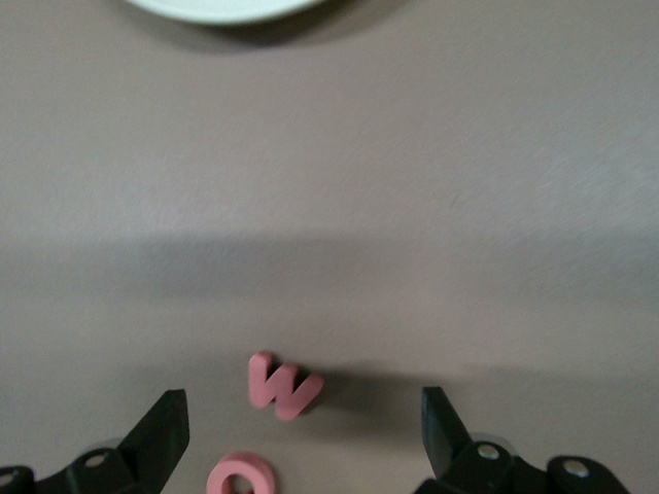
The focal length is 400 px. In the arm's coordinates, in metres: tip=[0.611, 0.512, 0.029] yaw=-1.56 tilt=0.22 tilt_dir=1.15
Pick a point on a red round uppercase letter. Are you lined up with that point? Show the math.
Red round uppercase letter: pixel (242, 477)
Where the gripper would land: (319, 373)
Gap right in the image ≈ -0.043 m
Gap up in the image ≈ -0.058 m
Image right, in the arm's axes = (cos(yaw), sin(yaw)) = (cos(-1.56), sin(-1.56)) = (0.011, -1.000)
Image up, in the arm's axes = (-sin(yaw), cos(yaw)) = (1.000, 0.011)
Move = gap right × image right + gap up × image up = -0.043 × (0.011, -1.000) + (-0.058) × (1.000, 0.011) = (-0.058, 0.042) m
New position = tip + move = (0.611, 0.512) + (-0.058, 0.042) = (0.553, 0.554) m
Length of the move = √((-0.058)² + 0.042²) = 0.072 m
Lined up (within 0.02 m)? 0.072 ≥ 0.02, so no
